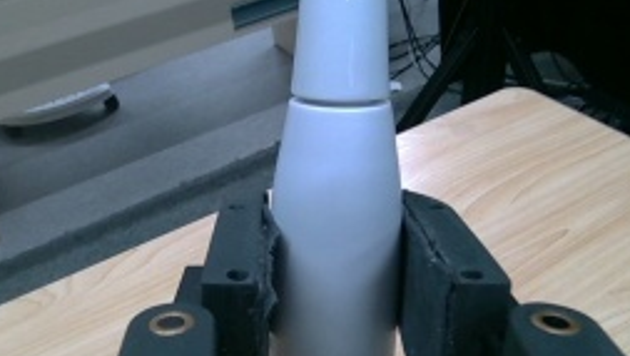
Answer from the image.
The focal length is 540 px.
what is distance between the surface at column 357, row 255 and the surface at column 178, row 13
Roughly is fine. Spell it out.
One hundred thirty-eight centimetres.
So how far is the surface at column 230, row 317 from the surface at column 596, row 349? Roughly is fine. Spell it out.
Five centimetres.
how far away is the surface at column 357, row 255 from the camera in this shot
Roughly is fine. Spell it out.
Nine centimetres.
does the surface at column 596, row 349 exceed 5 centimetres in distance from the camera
Yes.
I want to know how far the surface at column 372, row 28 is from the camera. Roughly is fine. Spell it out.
Nine centimetres.
